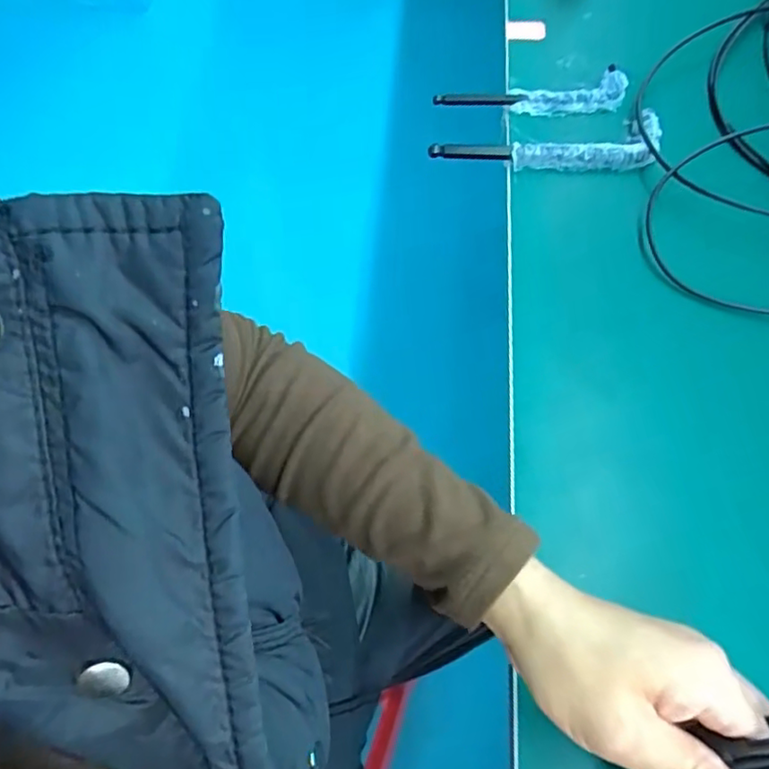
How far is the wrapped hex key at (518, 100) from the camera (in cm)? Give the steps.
Edge pixels: (433, 104), (624, 72)
Physical size ≈ 16.5 cm
Apparent size = √((624 − 433)² + (104 − 72)²) = 194 px
Focal length ≈ 600 px
Depth = focal length × physical size / apparent size = 600 × 16.5 / 194 = 51.0 cm
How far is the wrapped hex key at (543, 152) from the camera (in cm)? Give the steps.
Edge pixels: (430, 156), (658, 118)
Physical size ≈ 18.7 cm
Apparent size = √((658 − 430)² + (156 − 118)²) = 231 px
Depth = focal length × physical size / apparent size = 600 × 18.7 / 231 = 48.6 cm
